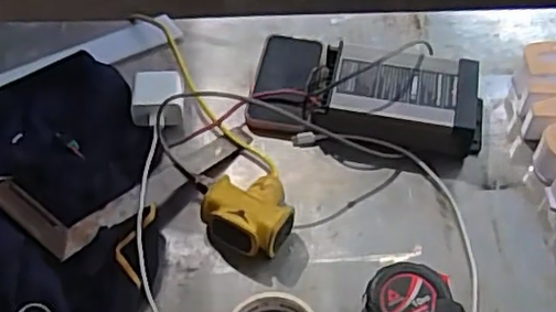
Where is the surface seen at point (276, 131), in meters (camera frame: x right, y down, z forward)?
(0.000, -0.027, 0.782)

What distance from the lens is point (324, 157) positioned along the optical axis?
2.531 feet

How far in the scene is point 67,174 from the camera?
0.698 m

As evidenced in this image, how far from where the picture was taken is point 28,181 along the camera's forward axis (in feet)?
2.254

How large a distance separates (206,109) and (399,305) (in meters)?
0.322

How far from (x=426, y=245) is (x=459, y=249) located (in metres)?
0.041

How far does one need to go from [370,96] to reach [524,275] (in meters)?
0.255

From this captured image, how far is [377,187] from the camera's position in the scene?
73.4cm

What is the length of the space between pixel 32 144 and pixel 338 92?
328 millimetres

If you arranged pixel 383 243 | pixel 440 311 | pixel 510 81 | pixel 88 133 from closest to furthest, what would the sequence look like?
pixel 440 311 → pixel 383 243 → pixel 88 133 → pixel 510 81

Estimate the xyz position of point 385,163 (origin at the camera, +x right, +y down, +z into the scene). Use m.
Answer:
(0.121, 0.009, 0.753)

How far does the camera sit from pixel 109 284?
63.1 cm

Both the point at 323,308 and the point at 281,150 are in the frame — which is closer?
the point at 323,308

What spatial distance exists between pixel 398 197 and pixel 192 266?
227 mm

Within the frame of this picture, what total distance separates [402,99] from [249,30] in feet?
0.788

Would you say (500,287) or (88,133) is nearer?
(500,287)

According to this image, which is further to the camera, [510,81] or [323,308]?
[510,81]

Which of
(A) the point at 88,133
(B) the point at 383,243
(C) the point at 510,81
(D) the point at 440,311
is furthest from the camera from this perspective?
(C) the point at 510,81

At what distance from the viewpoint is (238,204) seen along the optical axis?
674 mm

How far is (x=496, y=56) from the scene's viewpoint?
35.33 inches

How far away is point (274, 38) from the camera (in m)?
0.878

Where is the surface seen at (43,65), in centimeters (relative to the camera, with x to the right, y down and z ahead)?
(-27.5, -10.6, 84.1)

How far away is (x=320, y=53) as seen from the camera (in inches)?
33.65
